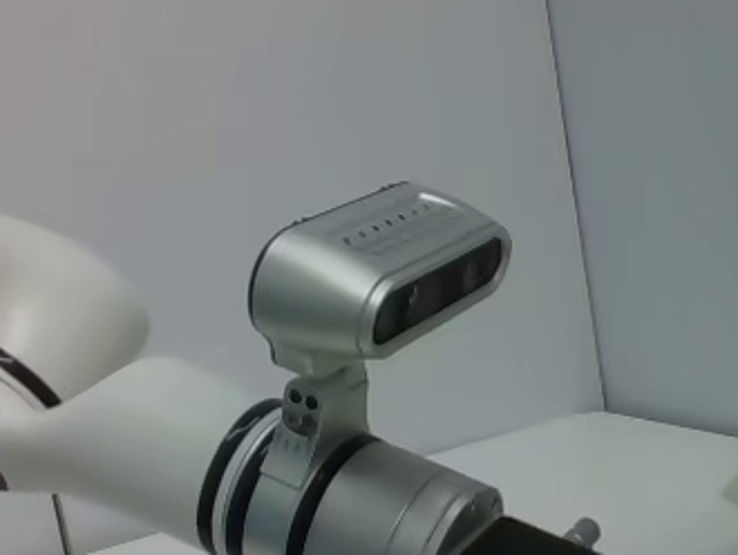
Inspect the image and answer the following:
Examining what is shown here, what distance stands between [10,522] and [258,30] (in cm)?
34.7

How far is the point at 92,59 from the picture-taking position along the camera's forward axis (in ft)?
2.832

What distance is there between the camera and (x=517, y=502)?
80.5 cm

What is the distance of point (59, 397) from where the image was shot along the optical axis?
0.478m

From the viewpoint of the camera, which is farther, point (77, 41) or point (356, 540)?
point (77, 41)

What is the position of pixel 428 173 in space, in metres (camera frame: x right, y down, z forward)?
(0.041, -0.073, 0.949)

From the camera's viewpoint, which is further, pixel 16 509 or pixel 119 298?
pixel 16 509

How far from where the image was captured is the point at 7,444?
47.5cm

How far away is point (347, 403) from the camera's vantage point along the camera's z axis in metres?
0.431

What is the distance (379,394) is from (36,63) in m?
0.305

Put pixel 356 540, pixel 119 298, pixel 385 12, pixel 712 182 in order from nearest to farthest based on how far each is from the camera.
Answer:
pixel 356 540 → pixel 119 298 → pixel 712 182 → pixel 385 12

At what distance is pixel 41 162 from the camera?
85.6 centimetres

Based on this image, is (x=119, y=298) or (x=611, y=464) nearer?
(x=119, y=298)

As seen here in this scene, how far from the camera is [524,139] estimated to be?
0.976 metres

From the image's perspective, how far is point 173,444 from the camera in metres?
0.452

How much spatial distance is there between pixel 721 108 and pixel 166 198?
13.85 inches

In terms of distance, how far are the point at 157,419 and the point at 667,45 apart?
50.7 cm

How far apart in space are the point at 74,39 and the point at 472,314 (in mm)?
321

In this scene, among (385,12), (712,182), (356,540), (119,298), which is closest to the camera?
(356,540)

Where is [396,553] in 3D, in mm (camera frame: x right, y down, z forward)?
(8, 83, 406)

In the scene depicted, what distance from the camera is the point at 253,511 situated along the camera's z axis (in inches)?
17.02

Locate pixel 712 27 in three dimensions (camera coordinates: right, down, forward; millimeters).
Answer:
(205, -150, 806)

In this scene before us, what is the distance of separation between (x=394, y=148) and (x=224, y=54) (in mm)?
129
